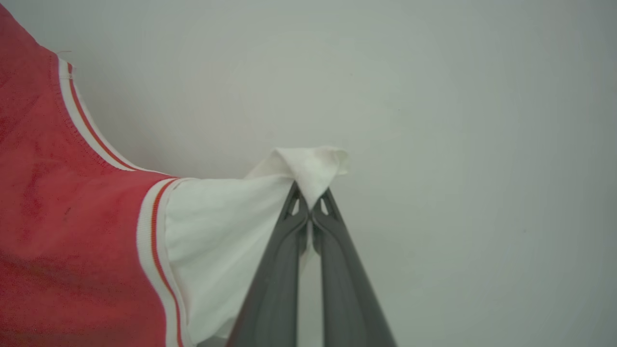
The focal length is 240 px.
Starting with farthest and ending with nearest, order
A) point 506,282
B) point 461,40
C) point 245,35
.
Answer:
1. point 506,282
2. point 245,35
3. point 461,40

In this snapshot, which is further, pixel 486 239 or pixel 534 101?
pixel 486 239

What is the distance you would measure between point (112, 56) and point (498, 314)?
0.640 meters

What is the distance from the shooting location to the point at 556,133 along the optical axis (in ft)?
0.778

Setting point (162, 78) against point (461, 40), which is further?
point (162, 78)

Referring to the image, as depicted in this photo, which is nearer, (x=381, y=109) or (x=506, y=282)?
(x=381, y=109)

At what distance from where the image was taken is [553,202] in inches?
10.19

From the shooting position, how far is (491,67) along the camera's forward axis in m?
0.229

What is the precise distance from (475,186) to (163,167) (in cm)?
41.3

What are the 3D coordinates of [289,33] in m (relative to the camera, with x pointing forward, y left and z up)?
(0.265, 0.019, 0.157)

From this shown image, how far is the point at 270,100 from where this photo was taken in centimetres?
29.1

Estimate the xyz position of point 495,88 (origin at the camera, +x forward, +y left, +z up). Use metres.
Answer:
(0.236, -0.196, 0.086)

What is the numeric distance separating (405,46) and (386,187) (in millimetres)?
166

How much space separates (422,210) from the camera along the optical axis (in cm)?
31.3

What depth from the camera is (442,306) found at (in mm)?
337

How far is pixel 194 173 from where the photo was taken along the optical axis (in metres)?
0.329

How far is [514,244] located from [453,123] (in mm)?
190

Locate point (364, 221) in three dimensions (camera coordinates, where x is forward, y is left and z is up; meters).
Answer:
(0.326, -0.080, -0.070)

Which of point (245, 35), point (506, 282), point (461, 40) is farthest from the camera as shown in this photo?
point (506, 282)

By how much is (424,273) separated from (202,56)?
1.382 feet

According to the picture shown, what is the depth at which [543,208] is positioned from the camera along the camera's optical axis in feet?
0.868

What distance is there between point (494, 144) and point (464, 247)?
15.1 centimetres

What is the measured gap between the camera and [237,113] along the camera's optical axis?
0.298 metres
